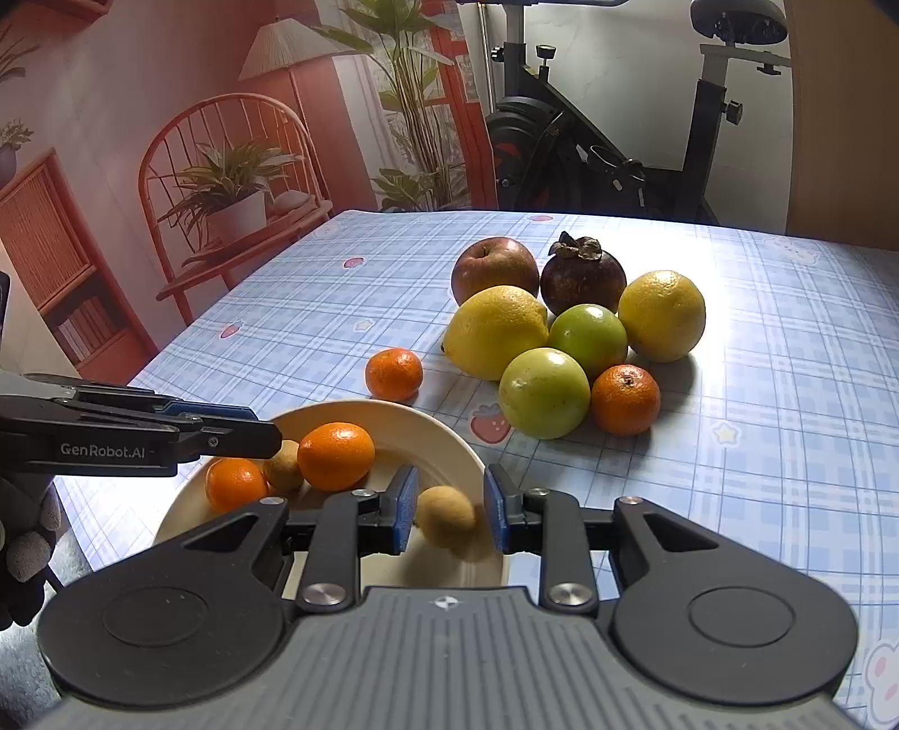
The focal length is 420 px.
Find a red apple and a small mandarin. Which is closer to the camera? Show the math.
Red apple: at (491, 262), depth ≈ 27.2 cm
Small mandarin: at (335, 455), depth ≈ 20.2 cm
Compare the depths: 20.2 < 27.2
Answer: small mandarin
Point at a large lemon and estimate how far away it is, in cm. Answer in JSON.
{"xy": [660, 308], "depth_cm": 21.1}
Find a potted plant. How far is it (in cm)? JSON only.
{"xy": [226, 191], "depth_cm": 75.6}
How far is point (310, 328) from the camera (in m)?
0.373
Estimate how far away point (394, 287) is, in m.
0.396
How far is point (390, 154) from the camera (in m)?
0.943
